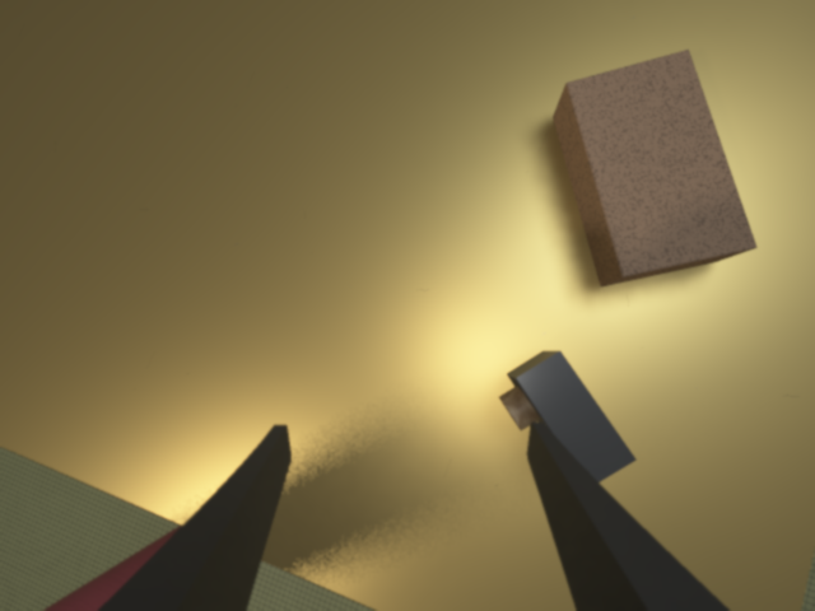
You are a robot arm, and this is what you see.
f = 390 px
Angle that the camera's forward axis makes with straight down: 10 deg
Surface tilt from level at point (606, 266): 90 deg
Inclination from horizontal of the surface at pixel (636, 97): 0 deg
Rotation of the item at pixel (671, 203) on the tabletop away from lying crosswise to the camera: 78 deg
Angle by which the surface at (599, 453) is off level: 0 deg
